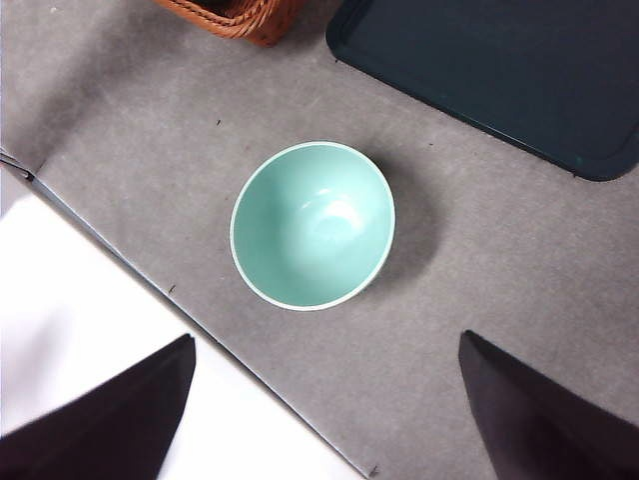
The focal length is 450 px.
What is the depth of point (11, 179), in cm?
48.9
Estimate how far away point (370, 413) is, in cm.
32.1
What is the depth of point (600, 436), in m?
0.073
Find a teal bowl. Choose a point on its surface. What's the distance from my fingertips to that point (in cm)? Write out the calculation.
Where the fingertips would meet: pixel (330, 346), depth ≈ 12.3 cm
Teal bowl: pixel (313, 225), depth ≈ 36.7 cm
Forward = object depth - fingertip depth = 36.7 - 12.3 = 24.4 cm
Right of the fingertips ≈ -1.3 cm
Down from the fingertips ≈ -4.0 cm
Distance = sqrt(forward^2 + right^2 + down^2) = sqrt(24.4^2 + (-1.3)^2 + (-4.0)^2) = 24.8 cm
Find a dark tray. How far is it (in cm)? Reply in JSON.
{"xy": [499, 71], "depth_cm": 34.7}
